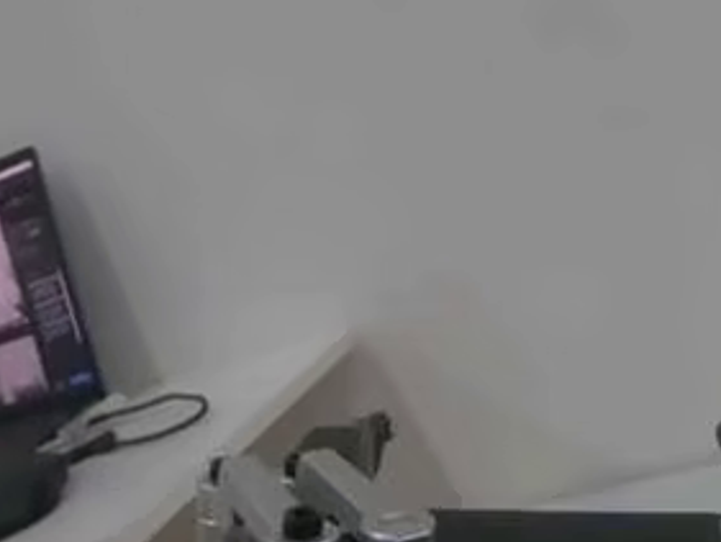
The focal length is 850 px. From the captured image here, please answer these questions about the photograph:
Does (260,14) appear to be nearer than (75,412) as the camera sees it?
Yes

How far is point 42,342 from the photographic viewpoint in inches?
35.51

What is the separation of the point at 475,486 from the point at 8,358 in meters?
0.48

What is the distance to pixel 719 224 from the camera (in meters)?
0.65

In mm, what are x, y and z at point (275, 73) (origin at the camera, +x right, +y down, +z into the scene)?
(-73, -178, 779)

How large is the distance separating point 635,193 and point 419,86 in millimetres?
207

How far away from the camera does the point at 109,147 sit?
87.0 cm

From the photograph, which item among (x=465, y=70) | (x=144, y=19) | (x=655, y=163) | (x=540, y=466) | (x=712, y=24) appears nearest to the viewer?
(x=712, y=24)

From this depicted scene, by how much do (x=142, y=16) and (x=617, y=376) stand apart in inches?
21.43

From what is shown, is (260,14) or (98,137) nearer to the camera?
(260,14)

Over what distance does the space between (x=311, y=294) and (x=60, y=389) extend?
273 mm

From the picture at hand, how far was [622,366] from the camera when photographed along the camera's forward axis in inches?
27.75

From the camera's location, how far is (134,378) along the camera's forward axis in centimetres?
91.9

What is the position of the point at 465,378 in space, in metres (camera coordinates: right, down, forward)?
(0.097, 0.097, 0.768)

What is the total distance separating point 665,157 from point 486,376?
0.827 feet

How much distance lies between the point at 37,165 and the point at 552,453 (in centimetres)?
56.4

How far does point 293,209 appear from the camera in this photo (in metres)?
0.80

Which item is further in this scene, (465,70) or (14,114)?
(14,114)

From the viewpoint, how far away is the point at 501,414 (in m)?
0.76

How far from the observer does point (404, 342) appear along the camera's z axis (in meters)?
0.79

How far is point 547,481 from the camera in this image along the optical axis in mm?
757

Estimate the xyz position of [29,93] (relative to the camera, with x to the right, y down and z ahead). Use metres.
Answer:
(-0.318, -0.175, 0.895)

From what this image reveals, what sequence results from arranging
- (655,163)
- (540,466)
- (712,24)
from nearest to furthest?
1. (712,24)
2. (655,163)
3. (540,466)
